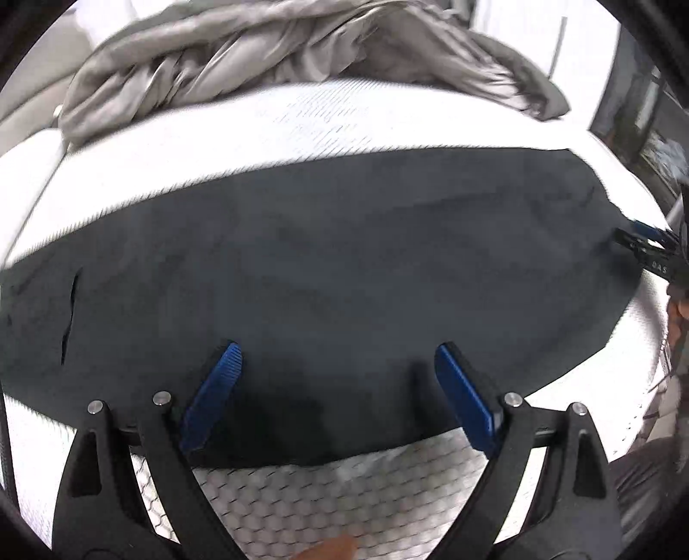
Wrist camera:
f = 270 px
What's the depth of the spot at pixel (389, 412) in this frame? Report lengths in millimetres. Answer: About 127 millimetres
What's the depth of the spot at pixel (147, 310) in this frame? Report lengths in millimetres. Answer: About 150 millimetres
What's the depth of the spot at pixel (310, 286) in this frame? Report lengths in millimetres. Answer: About 170 millimetres
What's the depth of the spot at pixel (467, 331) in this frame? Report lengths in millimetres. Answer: About 155 millimetres
